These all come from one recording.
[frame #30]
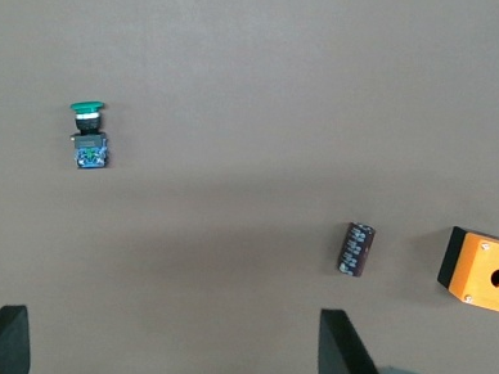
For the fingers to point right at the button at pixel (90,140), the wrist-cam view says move up.
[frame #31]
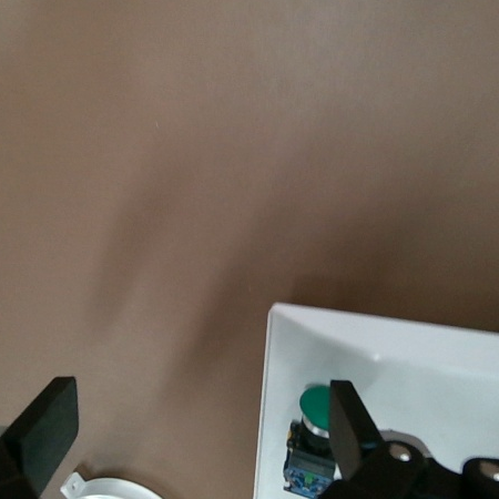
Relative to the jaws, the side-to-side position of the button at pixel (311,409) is 7 cm right.
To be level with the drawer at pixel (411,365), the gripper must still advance 12 cm.
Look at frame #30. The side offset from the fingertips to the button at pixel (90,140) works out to 13 cm left.
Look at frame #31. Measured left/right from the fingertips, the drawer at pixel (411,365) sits 13 cm right.
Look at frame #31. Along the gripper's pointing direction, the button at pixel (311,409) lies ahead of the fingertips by 13 cm.
